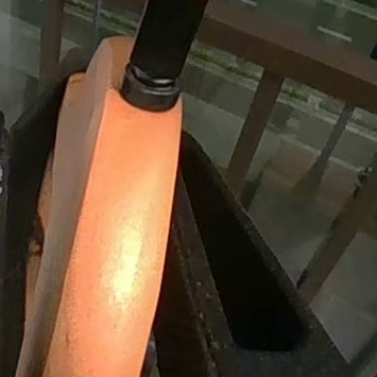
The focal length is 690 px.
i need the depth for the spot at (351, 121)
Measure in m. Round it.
~0.72 m
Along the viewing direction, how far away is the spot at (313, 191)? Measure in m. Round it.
~0.81 m
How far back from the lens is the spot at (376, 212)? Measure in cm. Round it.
~79 cm
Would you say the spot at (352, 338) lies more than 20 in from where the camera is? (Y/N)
Y
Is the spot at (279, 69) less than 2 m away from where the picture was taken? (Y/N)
Y
